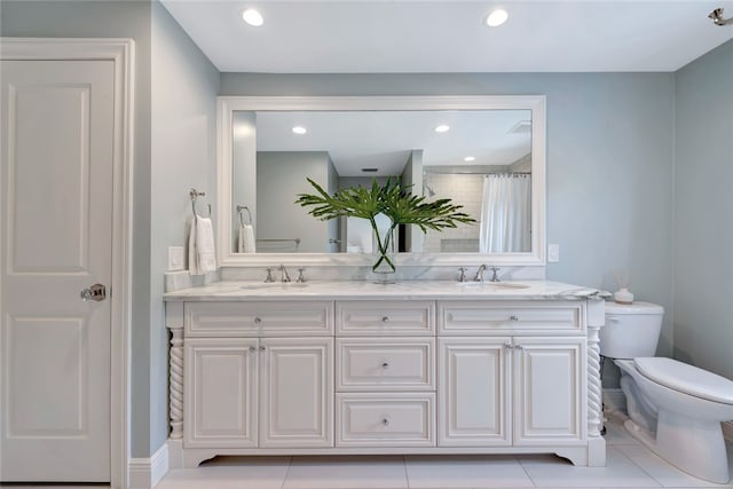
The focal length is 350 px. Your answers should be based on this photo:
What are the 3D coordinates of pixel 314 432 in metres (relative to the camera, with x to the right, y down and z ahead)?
(-0.25, 0.90, 1.71)

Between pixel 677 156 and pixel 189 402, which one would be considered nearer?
pixel 189 402

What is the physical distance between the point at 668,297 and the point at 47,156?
351cm

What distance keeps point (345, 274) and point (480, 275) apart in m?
0.85

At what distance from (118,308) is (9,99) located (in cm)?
104

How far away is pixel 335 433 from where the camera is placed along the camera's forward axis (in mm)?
1708

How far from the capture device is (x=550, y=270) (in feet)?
7.52

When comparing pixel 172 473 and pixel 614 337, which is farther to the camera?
pixel 614 337

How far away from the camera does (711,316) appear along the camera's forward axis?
2062 mm

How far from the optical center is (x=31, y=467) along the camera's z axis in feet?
5.14

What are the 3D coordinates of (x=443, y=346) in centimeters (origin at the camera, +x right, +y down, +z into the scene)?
(37, 49, 172)

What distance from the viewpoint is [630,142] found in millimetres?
2277

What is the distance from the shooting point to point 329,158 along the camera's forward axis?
2322 mm

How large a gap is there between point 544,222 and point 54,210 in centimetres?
262

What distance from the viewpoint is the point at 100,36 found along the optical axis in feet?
5.20

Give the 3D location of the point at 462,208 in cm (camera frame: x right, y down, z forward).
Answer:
(62, -23, 230)

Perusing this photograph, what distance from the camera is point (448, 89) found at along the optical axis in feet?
7.45

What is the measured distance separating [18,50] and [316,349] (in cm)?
188

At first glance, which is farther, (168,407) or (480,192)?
(480,192)

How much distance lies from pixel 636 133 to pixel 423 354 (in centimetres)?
200

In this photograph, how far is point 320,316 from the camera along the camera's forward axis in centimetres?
172
